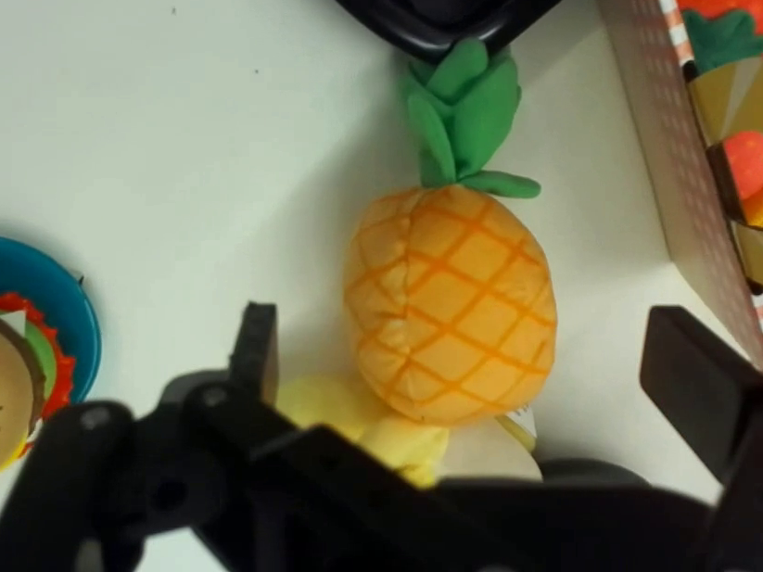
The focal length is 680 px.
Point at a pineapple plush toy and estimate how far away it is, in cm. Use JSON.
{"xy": [449, 297], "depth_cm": 24.3}
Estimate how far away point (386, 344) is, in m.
0.252
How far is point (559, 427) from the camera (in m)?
0.353
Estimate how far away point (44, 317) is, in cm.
30.6
